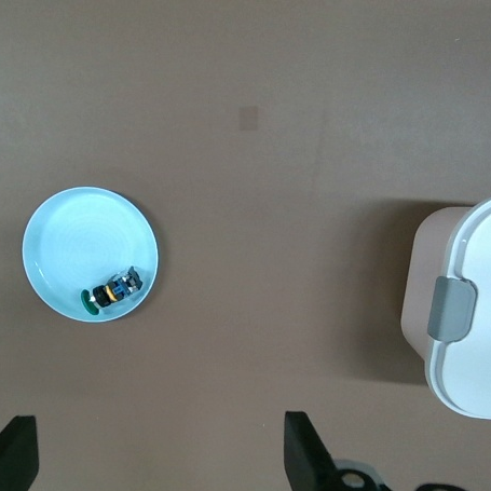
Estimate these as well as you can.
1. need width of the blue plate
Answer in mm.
about 185 mm
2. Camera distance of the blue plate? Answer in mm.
about 569 mm
